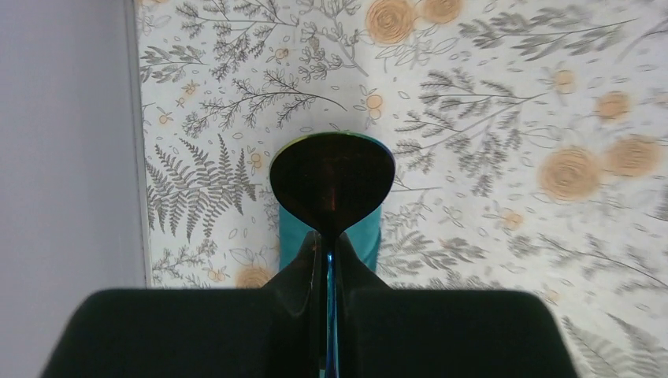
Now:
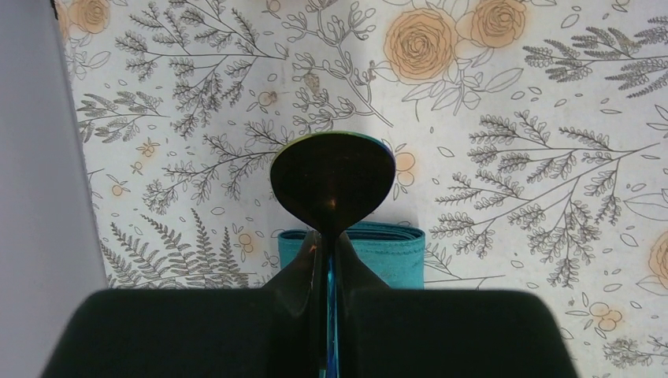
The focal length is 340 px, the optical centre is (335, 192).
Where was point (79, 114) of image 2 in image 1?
[141, 61]
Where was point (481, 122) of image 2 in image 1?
[429, 74]
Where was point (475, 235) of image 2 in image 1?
[421, 157]
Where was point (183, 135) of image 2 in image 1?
[218, 79]
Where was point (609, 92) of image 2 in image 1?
[514, 57]
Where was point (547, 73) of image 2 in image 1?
[474, 42]
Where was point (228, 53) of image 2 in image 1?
[256, 20]
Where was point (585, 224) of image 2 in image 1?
[497, 150]
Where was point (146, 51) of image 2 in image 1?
[197, 16]
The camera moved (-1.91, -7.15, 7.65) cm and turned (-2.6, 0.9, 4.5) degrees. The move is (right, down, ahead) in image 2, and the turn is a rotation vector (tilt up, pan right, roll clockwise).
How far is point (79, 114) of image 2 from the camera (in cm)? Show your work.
In image 1: (141, 61)
Lens distortion: small
Without the rotation = (141, 61) rotated by (2.6, -0.9, -4.5) degrees = (120, 58)
Parallax in y = 58 − 114 = -56 px
Pixels from centre = 58 − 192 = -134 px
Depth = (focal length × move down − pixels from centre × move ahead) / parallax = (340 × (-7.15) − (-134) × 7.65) / (-56) = (-2431 − (-1025.1)) / (-56) = -1405.9 / (-56) = 25.1 cm
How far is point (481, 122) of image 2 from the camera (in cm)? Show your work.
In image 1: (429, 74)
Lens distortion: small
Without the rotation = (429, 74) rotated by (2.6, -0.9, -4.5) degrees = (415, 50)
Parallax in y = 50 − 122 = -72 px
Pixels from centre = 50 − 192 = -142 px
Depth = (focal length × move down − pixels from centre × move ahead) / parallax = (340 × (-7.15) − (-142) × 7.65) / (-72) = (-2431 − (-1086.3)) / (-72) = -1344.7 / (-72) = 18.7 cm
